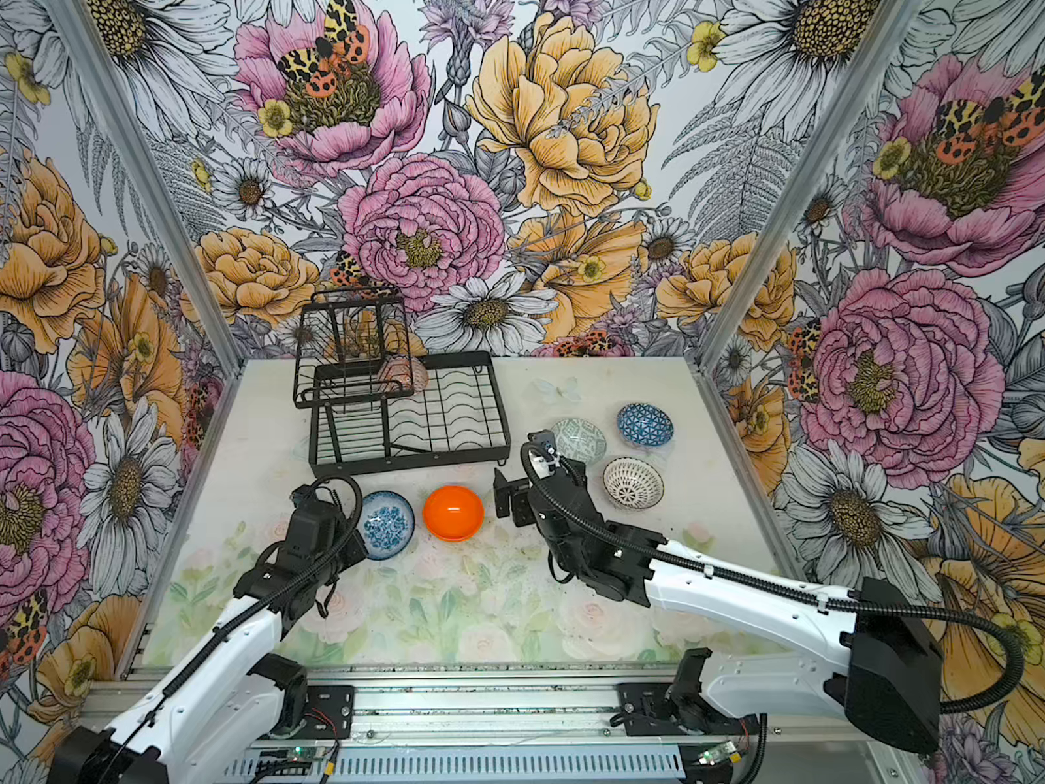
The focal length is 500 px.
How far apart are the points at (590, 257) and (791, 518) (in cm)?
66.1
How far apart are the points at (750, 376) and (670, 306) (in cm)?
23.6
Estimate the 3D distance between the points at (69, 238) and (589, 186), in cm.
86.9
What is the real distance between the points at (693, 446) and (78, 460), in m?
1.14
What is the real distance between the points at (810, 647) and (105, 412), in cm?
98.8
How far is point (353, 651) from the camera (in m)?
0.81
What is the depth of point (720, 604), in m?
0.50
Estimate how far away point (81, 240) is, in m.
0.76
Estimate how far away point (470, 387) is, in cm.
115.6
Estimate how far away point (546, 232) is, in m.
1.01
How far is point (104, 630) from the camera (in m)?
0.81
